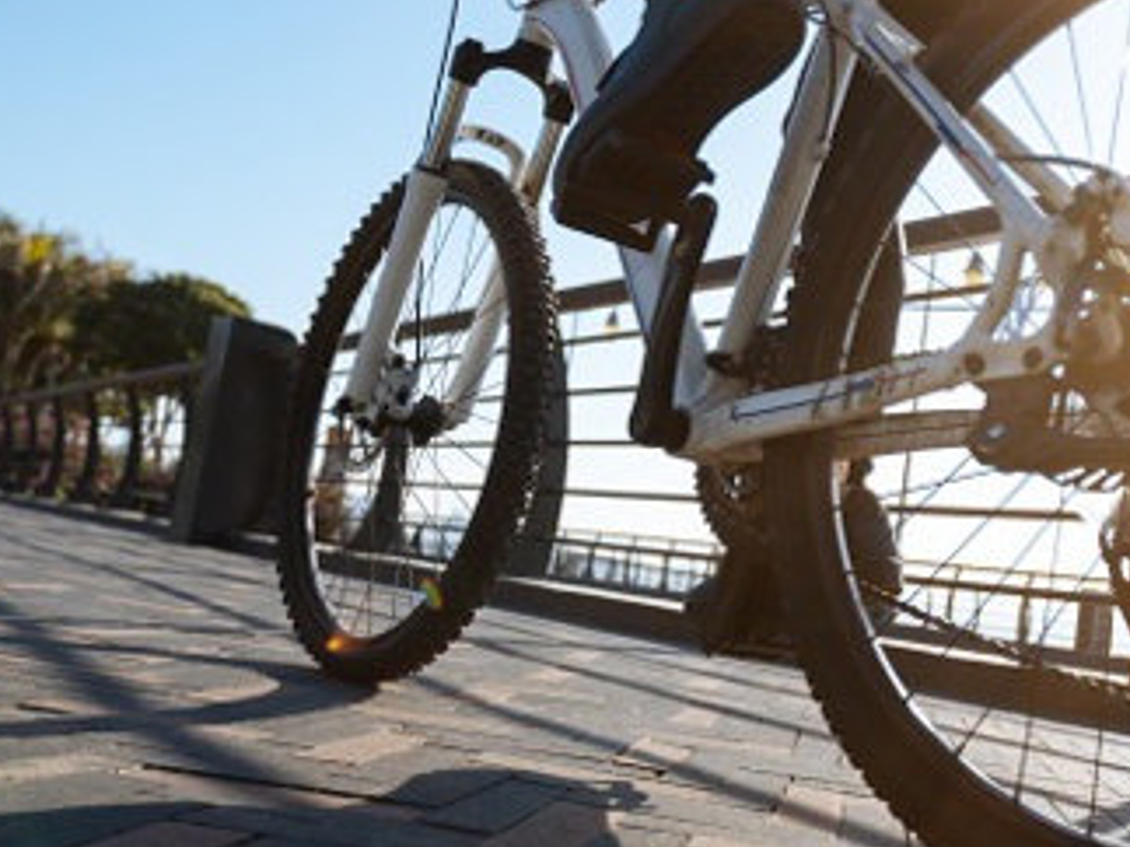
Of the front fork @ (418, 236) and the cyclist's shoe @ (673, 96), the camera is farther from the front fork.
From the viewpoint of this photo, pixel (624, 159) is 115.3 cm away.
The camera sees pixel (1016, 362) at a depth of 95.5 cm.
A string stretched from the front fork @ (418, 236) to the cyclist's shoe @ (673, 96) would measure 60.5 cm.
